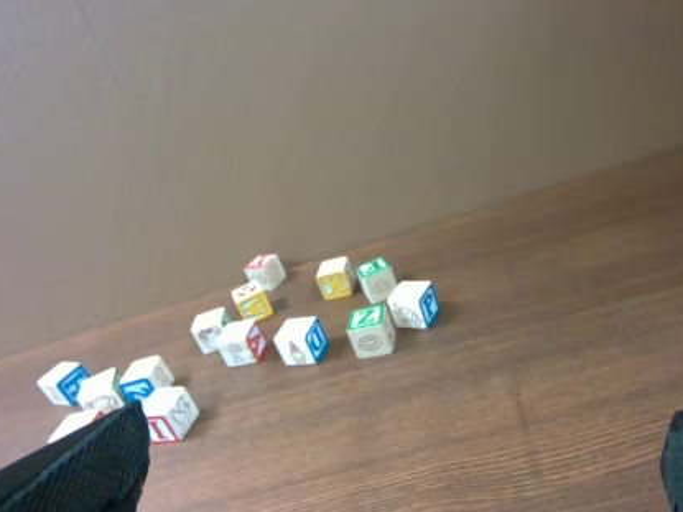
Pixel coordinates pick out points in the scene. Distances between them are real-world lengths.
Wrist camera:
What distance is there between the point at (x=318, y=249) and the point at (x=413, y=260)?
Roughly 5.5 in.
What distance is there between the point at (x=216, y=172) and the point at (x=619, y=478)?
Roughly 19.5 in.
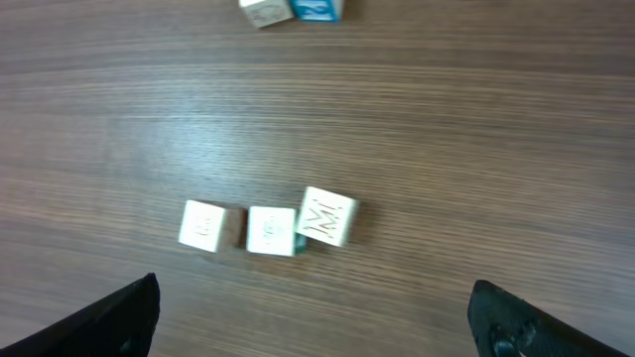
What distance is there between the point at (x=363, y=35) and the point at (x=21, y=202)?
Roughly 13.2 in.
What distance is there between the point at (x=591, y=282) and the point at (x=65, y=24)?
Roughly 18.2 in.
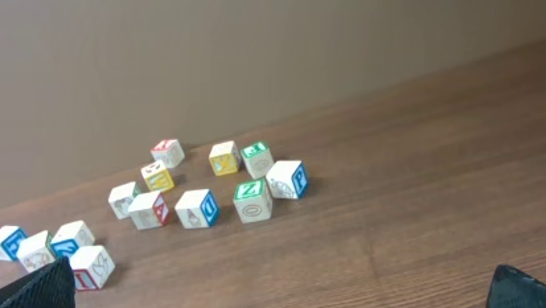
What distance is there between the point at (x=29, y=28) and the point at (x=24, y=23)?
Roughly 0.3 in.
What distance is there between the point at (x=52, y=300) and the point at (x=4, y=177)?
Roughly 26.4 in.
